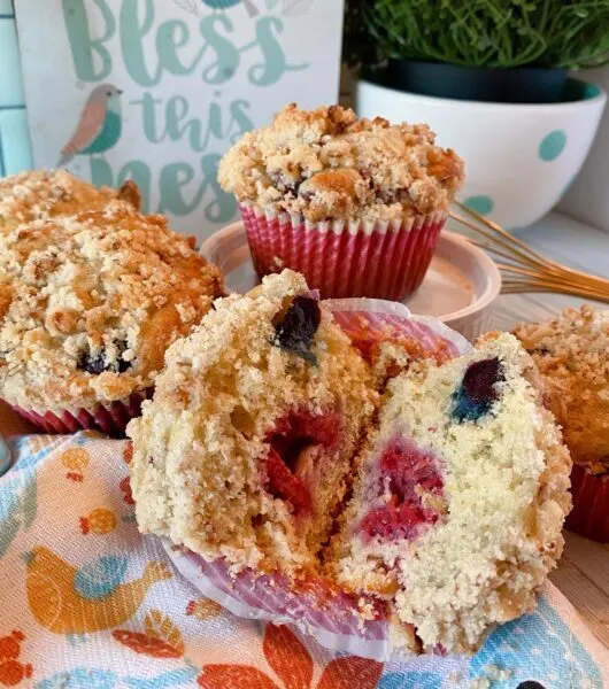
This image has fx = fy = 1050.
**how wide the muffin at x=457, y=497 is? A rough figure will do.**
0.05 m.

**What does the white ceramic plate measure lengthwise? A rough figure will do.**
0.12 m.

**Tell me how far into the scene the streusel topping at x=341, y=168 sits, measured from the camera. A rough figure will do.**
0.37 m.

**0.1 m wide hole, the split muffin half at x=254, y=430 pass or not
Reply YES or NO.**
YES.

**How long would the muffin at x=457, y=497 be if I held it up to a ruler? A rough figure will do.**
0.08 m.

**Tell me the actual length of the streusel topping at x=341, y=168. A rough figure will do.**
0.09 m.

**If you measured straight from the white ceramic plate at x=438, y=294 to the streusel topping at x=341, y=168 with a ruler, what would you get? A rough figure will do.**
0.08 m.

